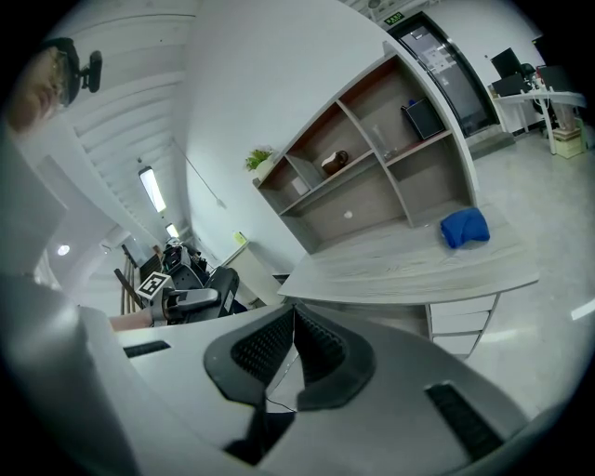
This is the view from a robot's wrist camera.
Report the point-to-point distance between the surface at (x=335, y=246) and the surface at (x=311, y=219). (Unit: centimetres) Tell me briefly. Roughly 24.2 centimetres in a straight line.
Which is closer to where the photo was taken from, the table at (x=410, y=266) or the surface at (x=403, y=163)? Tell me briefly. The table at (x=410, y=266), I think.
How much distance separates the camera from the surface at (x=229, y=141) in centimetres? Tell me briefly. 88.7 centimetres, roughly.
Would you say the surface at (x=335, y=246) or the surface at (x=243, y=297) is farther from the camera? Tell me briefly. the surface at (x=243, y=297)
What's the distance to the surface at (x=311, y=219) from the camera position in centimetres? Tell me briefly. Its depth is about 92.0 centimetres.
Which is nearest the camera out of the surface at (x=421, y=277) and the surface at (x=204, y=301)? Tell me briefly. Should be the surface at (x=204, y=301).
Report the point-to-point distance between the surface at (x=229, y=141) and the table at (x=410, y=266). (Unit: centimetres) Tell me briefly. Estimated: 130.6 centimetres.
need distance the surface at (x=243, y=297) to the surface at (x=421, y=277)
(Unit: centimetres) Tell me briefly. Just about 220.6 centimetres.
